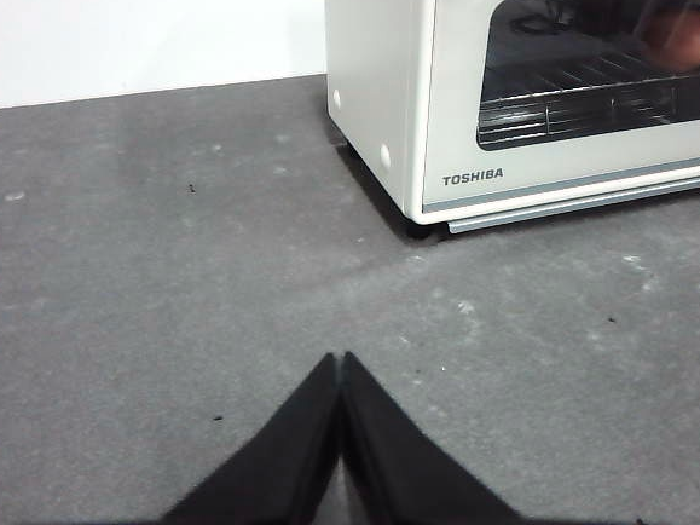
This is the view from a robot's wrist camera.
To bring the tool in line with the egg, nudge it right.
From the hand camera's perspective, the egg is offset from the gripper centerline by 6.6 centimetres up.
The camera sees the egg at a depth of 33.9 centimetres.
